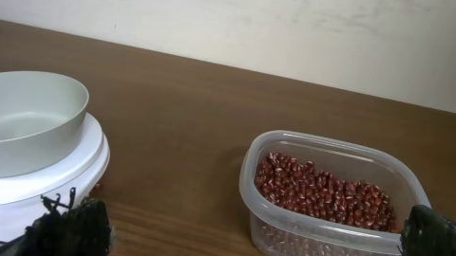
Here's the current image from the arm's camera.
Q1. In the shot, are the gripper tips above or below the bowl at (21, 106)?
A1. In the shot, the gripper tips are below the bowl at (21, 106).

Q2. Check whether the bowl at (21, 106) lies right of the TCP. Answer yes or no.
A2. No

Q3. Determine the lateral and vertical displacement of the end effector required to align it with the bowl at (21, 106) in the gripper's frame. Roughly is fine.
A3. The gripper should go 25 centimeters to the left and 6 centimeters down.

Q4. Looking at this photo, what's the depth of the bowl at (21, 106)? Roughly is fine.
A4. The bowl at (21, 106) sits about 31 centimeters away.

